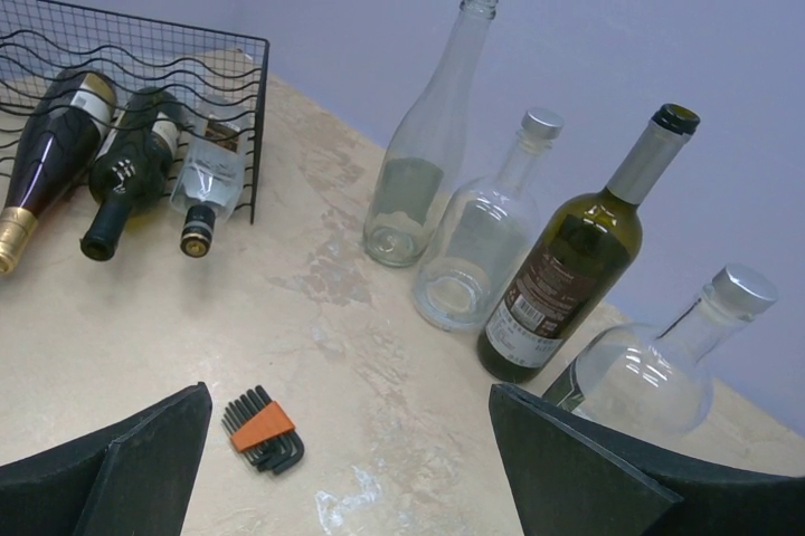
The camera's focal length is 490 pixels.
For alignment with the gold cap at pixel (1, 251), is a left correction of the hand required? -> yes
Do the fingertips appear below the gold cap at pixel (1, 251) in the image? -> yes
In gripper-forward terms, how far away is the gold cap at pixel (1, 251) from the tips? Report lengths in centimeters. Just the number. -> 25.3
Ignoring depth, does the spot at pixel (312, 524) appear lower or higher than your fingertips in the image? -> lower
